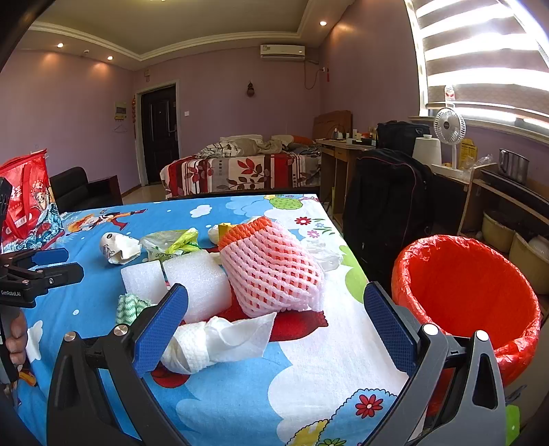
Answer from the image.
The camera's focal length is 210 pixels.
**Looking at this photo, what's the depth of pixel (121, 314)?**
It's 13 centimeters away.

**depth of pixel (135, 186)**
Pixel (135, 186) sits about 358 centimeters away.

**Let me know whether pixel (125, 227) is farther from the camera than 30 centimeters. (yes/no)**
Yes.

